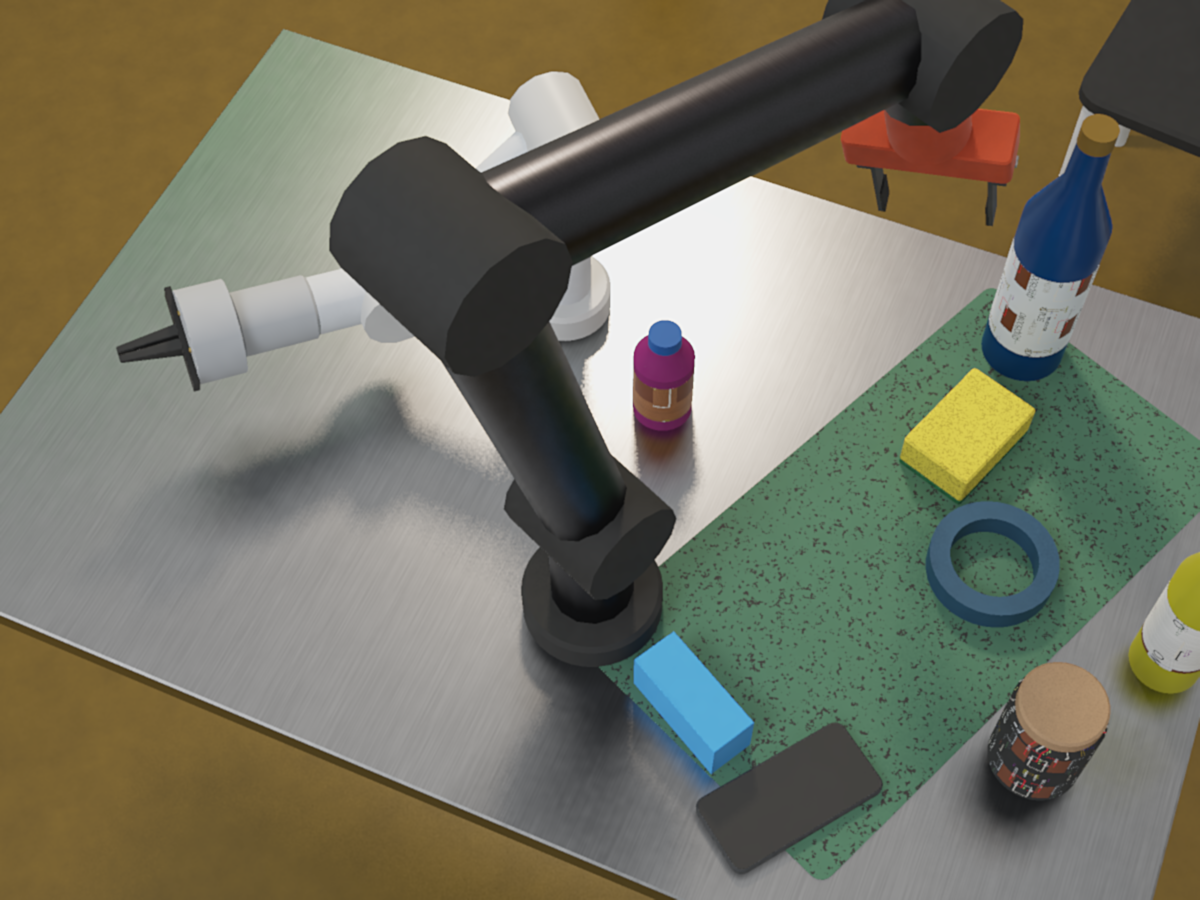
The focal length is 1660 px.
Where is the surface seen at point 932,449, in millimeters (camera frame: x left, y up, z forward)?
(-293, 0, 1463)

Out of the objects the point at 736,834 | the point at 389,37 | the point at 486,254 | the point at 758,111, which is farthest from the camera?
the point at 389,37

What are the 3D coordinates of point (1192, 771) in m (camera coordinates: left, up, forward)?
(-0.816, -0.443, 2.285)

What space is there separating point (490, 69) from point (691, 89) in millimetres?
2078

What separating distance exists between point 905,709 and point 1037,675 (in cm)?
14.2

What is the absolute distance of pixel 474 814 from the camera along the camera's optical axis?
1337mm

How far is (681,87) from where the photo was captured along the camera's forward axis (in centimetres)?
99.1

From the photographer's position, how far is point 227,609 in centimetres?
143.2

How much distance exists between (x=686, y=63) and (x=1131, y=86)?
90.7 cm

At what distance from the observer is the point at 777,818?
1320 mm

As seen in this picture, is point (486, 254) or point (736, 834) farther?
point (736, 834)

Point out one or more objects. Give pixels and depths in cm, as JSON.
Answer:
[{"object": "block", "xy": [693, 702], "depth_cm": 133.1}]

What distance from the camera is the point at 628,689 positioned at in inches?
54.67

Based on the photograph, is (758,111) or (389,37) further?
(389,37)

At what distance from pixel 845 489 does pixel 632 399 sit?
21.0 cm

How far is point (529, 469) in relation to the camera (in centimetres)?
111.7

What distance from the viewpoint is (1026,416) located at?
148.1 centimetres

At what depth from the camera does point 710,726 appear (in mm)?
1320
